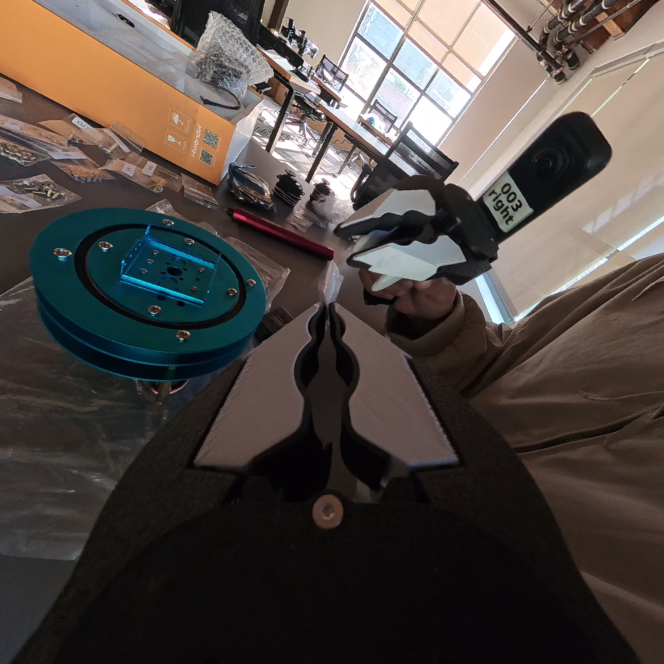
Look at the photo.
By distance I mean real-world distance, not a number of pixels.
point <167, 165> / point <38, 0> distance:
0.249 m
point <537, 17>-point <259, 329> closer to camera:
Point <259, 329>
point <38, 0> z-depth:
0.358 m
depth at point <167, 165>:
0.384 m
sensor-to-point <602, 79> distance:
3.433 m
